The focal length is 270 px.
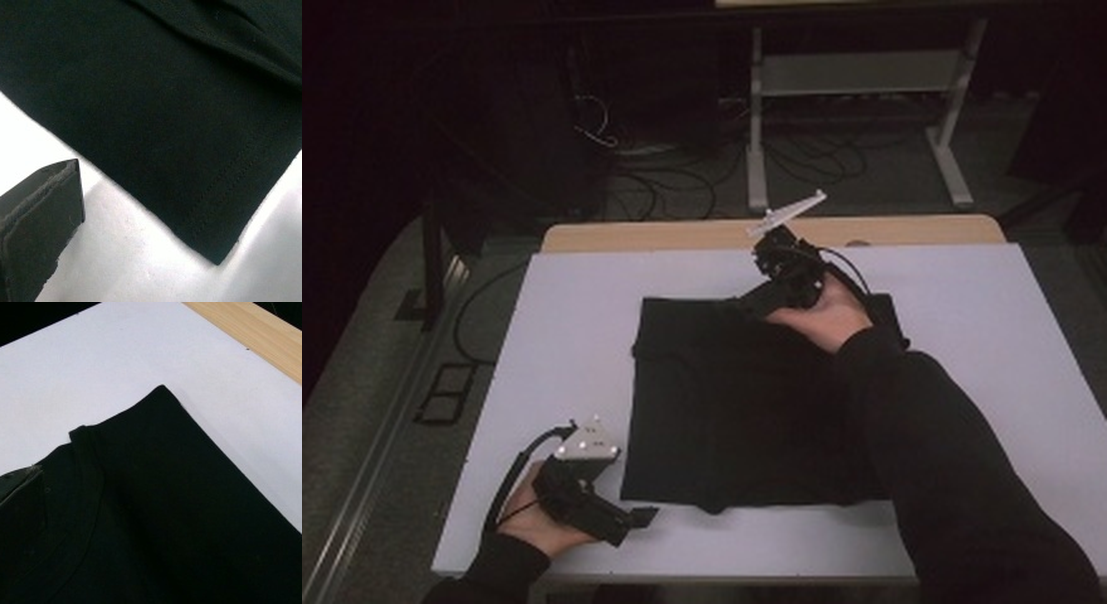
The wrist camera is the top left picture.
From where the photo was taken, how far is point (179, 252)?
3.70 inches

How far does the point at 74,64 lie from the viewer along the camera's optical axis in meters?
0.126

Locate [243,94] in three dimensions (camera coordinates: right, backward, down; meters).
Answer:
(0.042, -0.120, -0.026)

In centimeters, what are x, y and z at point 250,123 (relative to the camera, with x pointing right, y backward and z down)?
(4.4, -11.4, -1.2)

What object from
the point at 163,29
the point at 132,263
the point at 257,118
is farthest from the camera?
the point at 163,29

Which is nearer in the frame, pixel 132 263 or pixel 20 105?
pixel 132 263

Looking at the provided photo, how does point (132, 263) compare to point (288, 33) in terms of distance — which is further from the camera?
point (288, 33)

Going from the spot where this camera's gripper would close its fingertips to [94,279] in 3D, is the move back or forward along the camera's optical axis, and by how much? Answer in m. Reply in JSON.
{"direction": "back", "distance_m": 0.018}

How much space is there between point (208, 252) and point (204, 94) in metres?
0.066

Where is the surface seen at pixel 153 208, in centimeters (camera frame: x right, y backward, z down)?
(0.1, -10.0, 2.1)

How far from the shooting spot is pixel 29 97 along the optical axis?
120 mm

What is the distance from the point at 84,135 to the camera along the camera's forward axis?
112mm

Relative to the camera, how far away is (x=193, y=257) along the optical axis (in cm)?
9.3

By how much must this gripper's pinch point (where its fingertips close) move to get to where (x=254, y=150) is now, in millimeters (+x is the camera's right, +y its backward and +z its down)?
(16, 1, -7)

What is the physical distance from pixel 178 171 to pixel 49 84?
66 mm

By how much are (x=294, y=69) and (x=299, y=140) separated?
0.099 feet

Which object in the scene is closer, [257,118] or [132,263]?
[132,263]

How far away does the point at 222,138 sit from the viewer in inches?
4.37

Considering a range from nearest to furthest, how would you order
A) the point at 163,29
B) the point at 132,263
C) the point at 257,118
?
the point at 132,263 → the point at 257,118 → the point at 163,29

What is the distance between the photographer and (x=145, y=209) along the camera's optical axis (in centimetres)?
10.0

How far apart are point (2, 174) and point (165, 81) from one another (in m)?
0.074

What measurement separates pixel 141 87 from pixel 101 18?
4.6 cm

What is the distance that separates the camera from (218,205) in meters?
0.099

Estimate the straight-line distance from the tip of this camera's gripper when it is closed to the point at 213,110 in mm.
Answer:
25

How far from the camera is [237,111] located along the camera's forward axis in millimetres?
117

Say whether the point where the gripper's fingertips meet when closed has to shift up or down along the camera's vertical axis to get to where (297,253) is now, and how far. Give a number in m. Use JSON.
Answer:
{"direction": "down", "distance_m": 0.031}

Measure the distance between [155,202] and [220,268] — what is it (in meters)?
0.033
